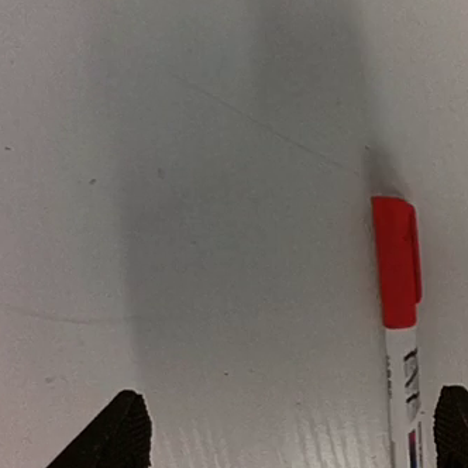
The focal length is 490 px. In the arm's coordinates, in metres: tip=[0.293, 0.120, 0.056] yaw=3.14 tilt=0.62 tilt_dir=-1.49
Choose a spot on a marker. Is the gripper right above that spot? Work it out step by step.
Marker: at (399, 310)
Going straight down, the gripper lands at: (309, 350)
Gap right in the image ≈ 0.030 m
Gap up in the image ≈ 0.013 m
Image right, in the arm's axes = (cos(yaw), sin(yaw)) = (cos(3.14), sin(3.14)) = (-1.000, 0.002)
Image up, in the arm's axes = (-sin(yaw), cos(yaw)) = (-0.002, -1.000)
Move = gap right · image right + gap up · image up = 0.030 · (-1.000, 0.002) + 0.013 · (-0.002, -1.000) = (-0.030, -0.013) m
Target = tip + move = (0.293, 0.120) + (-0.030, -0.013) = (0.263, 0.107) m
Length of the move = √((-0.030)² + (-0.013)²) = 0.033 m
Lined up (within 0.02 m)? 0.033 ≥ 0.02, so no
